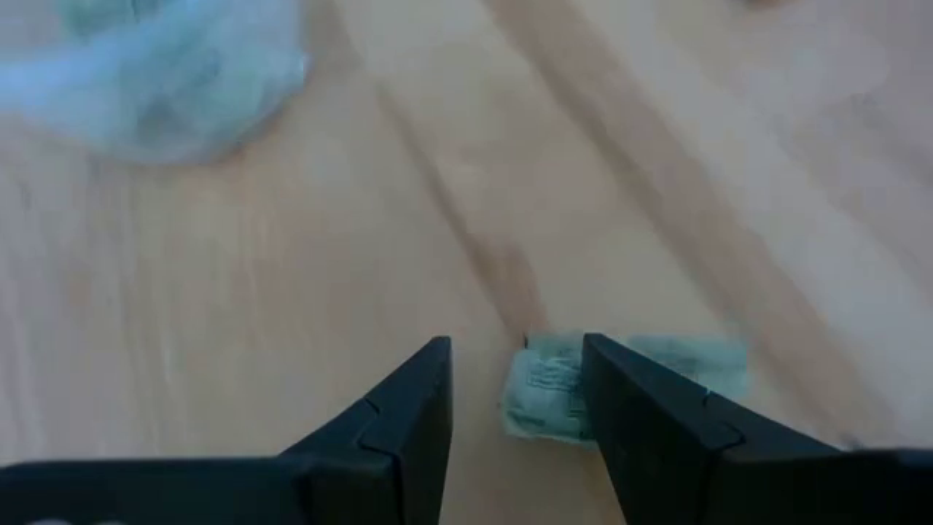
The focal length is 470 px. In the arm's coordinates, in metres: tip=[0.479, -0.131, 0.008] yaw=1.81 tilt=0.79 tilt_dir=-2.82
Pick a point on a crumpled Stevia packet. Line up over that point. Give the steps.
Crumpled Stevia packet: pixel (553, 393)
Going straight down, the gripper lands at: (514, 353)
Error right in the picture ≈ 0.008 m
Error up in the picture ≈ -0.009 m
Picture right, in the arm's axes = (cos(yaw), sin(yaw)) = (cos(1.81), sin(1.81)) = (-0.237, 0.972)
Picture up, in the arm's axes = (-sin(yaw), cos(yaw)) = (-0.972, -0.237)
Move = error right × picture right + error up × picture up = 0.008 × (-0.237, 0.972) + (-0.009) × (-0.972, -0.237) = (0.007, 0.010) m
Goal = tip + move = (0.479, -0.131) + (0.007, 0.010) = (0.486, -0.121) m
Length of the move = √(0.007² + 0.010²) = 0.012 m
Lined up before moving (within 0.02 m)? 0.012 < 0.02, so yes
